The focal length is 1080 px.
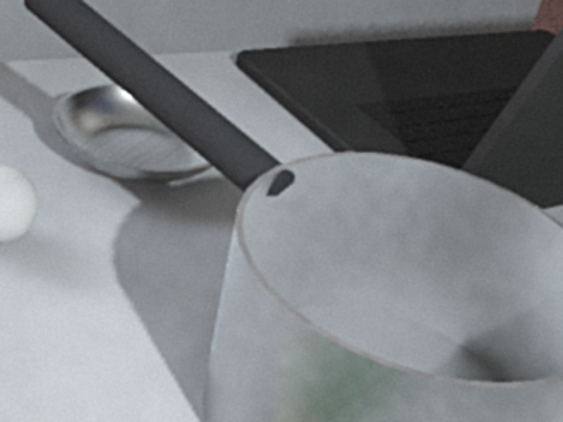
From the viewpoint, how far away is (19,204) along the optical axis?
55.0cm

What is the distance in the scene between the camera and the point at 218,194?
655 millimetres

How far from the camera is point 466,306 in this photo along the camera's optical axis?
1.840ft

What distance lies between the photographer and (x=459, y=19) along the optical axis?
125.8cm

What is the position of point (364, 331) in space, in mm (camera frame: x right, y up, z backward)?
(43, -62, -562)

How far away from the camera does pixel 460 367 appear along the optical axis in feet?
1.813

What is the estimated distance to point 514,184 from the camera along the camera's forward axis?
0.667m

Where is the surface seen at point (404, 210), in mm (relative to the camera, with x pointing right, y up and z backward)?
(62, 0, -549)

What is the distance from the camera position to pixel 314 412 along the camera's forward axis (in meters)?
0.418

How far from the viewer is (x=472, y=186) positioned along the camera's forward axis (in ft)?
1.753

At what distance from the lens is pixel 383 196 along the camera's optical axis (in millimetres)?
544

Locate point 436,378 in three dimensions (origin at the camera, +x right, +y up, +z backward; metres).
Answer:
(0.056, -0.060, -0.393)
